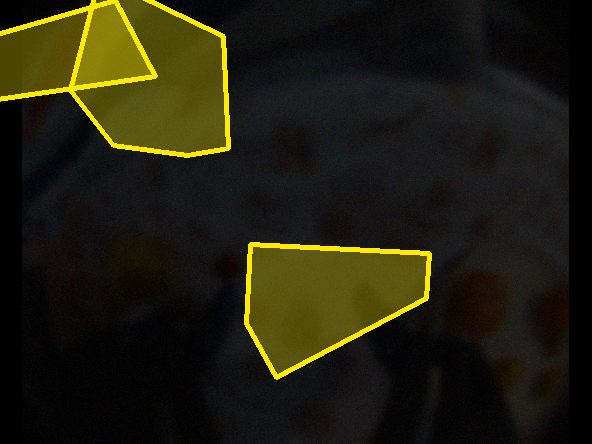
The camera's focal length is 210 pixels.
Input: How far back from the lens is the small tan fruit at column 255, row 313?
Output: 15.2 centimetres.
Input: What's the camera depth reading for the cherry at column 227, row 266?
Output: 19.0 centimetres.
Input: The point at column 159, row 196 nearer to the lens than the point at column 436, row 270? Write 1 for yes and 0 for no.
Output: 0
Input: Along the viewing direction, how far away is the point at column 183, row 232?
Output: 20.1 centimetres.
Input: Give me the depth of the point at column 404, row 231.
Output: 14.9 centimetres.
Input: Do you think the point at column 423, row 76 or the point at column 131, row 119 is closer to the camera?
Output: The point at column 423, row 76.
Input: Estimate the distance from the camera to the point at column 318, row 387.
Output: 11.7 centimetres.
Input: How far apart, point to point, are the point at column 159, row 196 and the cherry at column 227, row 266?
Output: 10.0 centimetres.
